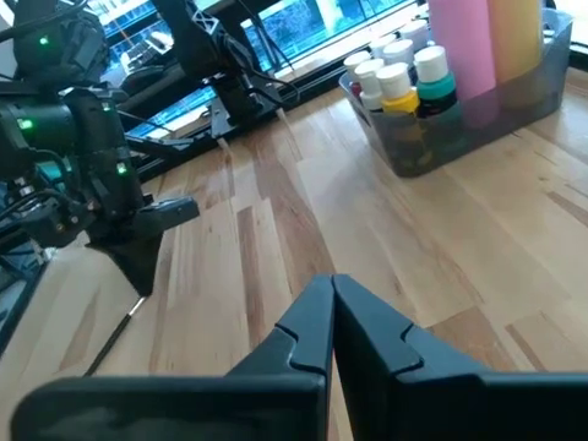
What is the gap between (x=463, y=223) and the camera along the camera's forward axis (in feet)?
1.071

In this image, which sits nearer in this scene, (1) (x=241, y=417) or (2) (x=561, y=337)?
(1) (x=241, y=417)

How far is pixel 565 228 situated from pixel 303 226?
22.8cm

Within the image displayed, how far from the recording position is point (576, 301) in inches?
9.56

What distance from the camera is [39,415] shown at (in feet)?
0.116

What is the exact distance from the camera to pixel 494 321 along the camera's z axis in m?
0.255

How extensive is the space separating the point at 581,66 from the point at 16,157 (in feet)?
1.755

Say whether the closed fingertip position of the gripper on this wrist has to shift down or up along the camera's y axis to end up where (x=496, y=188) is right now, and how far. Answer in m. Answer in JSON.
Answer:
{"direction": "up", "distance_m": 0.046}

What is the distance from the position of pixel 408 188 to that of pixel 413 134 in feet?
0.173

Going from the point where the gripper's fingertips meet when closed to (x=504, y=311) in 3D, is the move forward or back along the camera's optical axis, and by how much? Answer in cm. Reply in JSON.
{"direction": "forward", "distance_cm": 14.9}

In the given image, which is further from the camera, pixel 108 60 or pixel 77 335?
pixel 77 335

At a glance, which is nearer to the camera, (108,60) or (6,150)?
(6,150)

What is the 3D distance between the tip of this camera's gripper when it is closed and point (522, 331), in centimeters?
19.4

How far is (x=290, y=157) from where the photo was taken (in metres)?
0.534

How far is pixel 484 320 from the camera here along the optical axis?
0.850 feet

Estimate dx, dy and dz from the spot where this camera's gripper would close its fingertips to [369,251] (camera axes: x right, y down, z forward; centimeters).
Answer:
(5.4, 0.9, 23.9)

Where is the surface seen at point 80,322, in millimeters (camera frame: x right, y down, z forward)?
(-242, 116, 451)

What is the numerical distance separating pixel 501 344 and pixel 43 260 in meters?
0.634

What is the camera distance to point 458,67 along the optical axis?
35.9cm

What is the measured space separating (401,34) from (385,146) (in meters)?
0.125

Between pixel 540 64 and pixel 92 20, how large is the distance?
1.341 feet

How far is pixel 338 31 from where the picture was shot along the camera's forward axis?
321.7 cm

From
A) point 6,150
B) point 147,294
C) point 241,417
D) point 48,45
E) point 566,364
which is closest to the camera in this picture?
point 241,417

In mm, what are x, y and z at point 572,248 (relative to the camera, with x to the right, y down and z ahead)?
(193, 19, 269)

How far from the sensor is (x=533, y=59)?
363mm

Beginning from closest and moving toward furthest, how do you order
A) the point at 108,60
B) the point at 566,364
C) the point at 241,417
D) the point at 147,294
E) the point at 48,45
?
the point at 241,417 < the point at 566,364 < the point at 48,45 < the point at 108,60 < the point at 147,294

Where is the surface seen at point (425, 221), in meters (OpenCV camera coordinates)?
(0.116, 0.000, 0.347)
